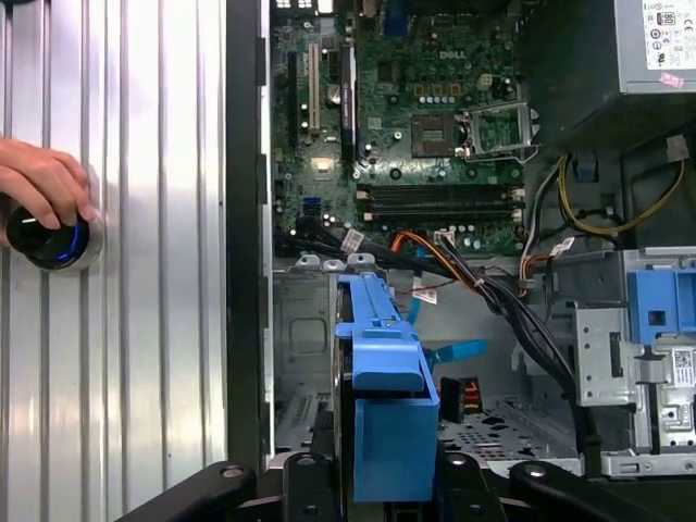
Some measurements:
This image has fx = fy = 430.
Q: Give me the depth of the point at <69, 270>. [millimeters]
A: 426 millimeters
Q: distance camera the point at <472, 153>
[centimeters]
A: 42.0 centimeters
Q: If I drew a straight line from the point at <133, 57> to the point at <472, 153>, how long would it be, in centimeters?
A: 36.4 centimeters
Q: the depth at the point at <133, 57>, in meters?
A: 0.448 meters
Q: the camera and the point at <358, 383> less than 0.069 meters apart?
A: No
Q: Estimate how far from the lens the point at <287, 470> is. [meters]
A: 0.109 meters
